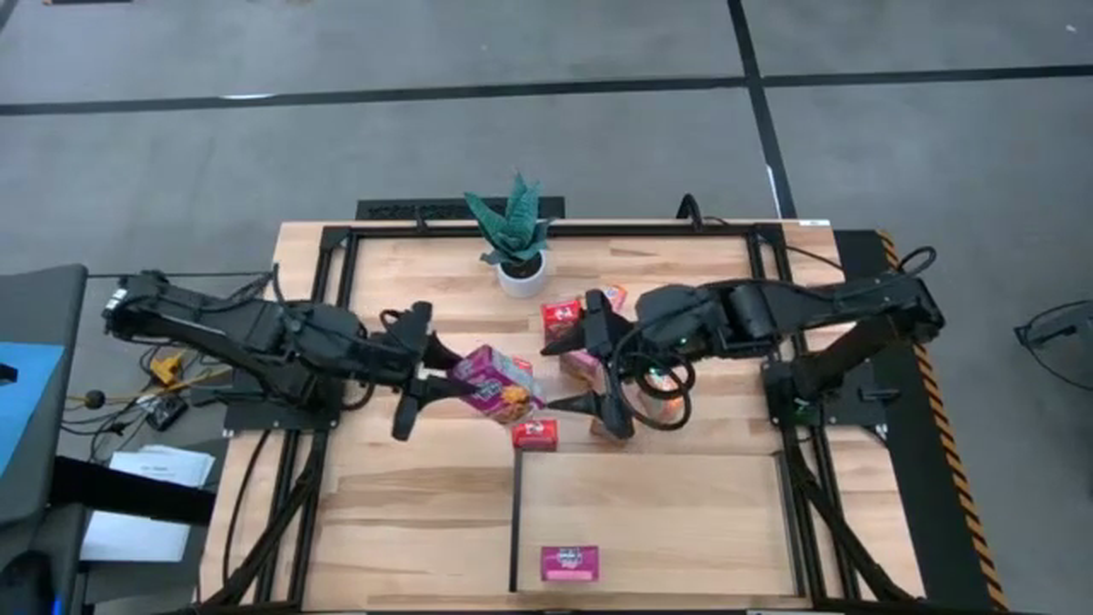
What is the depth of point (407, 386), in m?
0.68
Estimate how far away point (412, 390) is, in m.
0.66
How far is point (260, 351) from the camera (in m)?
0.63
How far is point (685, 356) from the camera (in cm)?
60.7
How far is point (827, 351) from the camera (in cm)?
84.2
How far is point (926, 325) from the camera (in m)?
0.64
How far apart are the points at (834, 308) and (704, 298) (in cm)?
17.7
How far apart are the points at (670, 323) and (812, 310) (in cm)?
18.2
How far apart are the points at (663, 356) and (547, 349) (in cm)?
15.6
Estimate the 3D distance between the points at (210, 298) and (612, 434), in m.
0.51
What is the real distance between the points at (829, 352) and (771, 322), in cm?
32.9
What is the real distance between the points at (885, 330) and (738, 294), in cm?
25.6
